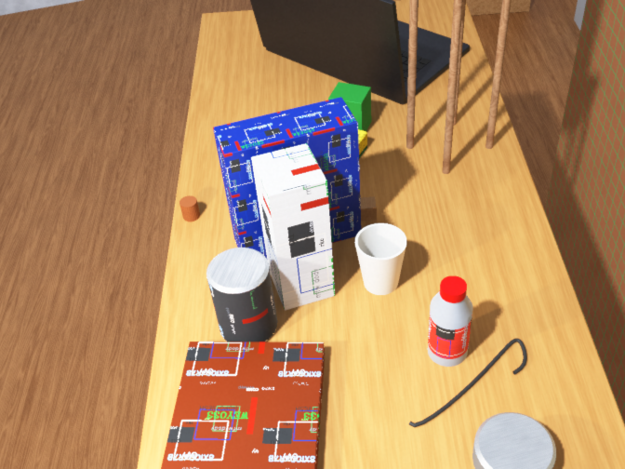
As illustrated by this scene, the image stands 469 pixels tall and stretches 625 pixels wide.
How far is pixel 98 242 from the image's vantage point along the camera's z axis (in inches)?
90.76

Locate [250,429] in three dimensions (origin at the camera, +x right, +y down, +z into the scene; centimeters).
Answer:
(-6.8, 21.6, 84.6)

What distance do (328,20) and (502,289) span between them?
558 millimetres

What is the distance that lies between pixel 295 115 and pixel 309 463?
1.390 ft

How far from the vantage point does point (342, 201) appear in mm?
1029

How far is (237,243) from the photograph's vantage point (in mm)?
1065

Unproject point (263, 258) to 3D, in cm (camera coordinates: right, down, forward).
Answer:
(-5.8, 2.8, 91.1)

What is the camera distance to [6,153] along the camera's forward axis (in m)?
2.656

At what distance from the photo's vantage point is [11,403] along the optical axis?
1.911 metres

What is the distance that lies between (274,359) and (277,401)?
0.194 feet

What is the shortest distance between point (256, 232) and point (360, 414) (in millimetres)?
285

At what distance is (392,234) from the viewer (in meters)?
0.988

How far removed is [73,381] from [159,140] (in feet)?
3.260

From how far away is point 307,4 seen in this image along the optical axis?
1.277m

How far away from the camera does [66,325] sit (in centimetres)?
208.0

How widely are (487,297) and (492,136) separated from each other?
316 millimetres

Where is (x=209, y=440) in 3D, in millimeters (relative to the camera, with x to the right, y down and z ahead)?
(-113, 226, 839)

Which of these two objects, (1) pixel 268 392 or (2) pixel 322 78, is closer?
(1) pixel 268 392

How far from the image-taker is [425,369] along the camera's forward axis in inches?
35.91

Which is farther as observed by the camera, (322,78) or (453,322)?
(322,78)

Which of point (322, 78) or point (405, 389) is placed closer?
point (405, 389)
